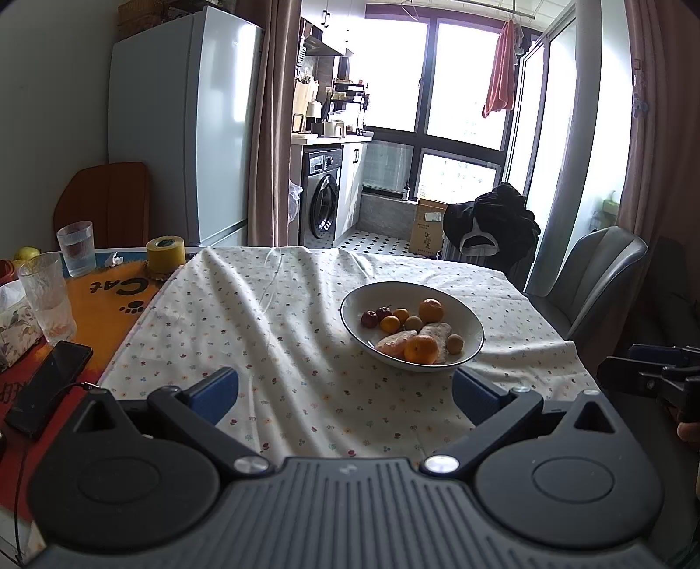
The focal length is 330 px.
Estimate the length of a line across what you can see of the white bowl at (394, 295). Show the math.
Actual size: about 20.3 cm
Edge pixels: (341, 303), (480, 349)
Apparent size = sqrt((480 - 341)^2 + (349 - 303)^2) = 146 px
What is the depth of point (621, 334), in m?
1.055
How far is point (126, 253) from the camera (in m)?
0.593
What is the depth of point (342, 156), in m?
2.212
